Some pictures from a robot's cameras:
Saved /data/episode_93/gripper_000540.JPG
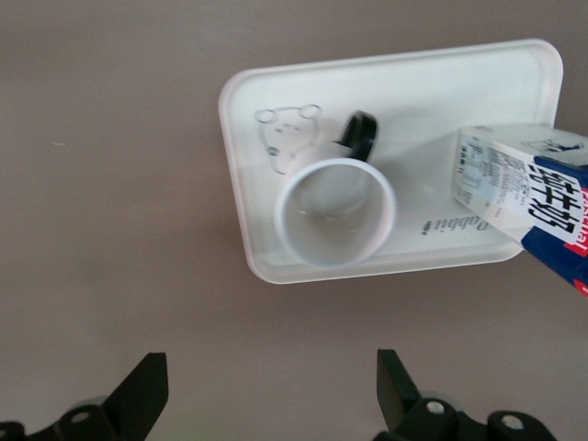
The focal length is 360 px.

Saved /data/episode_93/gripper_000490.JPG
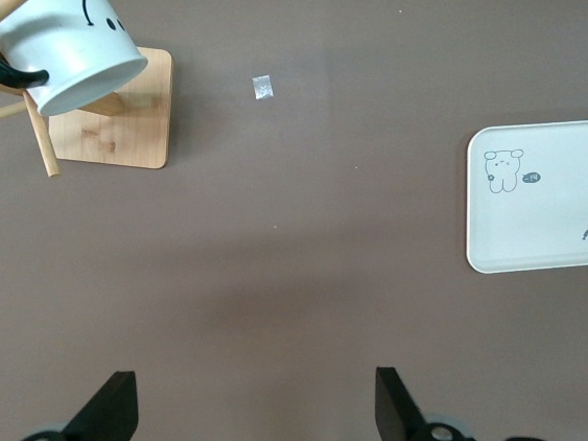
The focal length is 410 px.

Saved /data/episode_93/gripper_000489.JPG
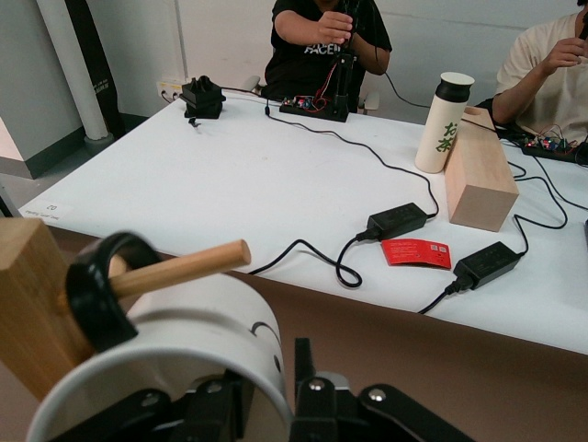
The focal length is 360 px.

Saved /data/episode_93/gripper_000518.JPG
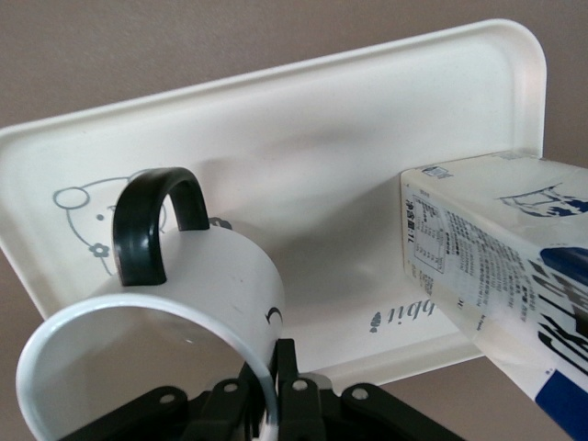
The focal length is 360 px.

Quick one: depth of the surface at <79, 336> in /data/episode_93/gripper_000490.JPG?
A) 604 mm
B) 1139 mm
A) 604 mm
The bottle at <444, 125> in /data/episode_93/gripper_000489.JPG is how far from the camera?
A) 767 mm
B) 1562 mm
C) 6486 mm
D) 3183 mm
A) 767 mm
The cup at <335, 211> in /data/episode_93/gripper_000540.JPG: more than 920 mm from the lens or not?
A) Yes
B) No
B) No
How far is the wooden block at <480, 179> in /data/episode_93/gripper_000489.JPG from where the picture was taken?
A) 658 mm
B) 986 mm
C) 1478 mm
A) 658 mm
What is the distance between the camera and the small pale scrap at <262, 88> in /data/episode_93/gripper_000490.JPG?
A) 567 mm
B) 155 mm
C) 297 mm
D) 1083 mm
A) 567 mm
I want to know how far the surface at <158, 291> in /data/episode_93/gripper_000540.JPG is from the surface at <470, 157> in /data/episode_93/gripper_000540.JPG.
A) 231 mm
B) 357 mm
B) 357 mm
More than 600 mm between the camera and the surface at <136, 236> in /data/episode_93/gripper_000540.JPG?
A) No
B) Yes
A) No
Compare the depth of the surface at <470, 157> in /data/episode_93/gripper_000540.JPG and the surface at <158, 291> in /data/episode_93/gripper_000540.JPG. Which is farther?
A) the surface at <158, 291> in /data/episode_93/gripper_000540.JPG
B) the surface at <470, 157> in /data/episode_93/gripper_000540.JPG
A) the surface at <158, 291> in /data/episode_93/gripper_000540.JPG
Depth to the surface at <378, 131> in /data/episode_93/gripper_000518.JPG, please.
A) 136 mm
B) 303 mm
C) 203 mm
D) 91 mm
C) 203 mm
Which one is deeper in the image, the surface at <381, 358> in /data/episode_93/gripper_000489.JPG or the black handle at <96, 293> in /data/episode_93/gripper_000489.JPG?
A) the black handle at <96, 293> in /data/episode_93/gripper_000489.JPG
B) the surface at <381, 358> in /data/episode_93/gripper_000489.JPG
B) the surface at <381, 358> in /data/episode_93/gripper_000489.JPG
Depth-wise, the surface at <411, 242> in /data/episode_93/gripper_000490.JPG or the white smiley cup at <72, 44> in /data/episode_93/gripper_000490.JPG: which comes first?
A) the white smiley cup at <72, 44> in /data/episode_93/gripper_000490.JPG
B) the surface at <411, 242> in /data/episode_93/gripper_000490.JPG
A) the white smiley cup at <72, 44> in /data/episode_93/gripper_000490.JPG
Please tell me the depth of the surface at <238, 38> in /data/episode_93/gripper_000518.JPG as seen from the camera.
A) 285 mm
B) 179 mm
B) 179 mm
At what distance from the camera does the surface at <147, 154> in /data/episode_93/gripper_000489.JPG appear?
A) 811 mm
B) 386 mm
A) 811 mm
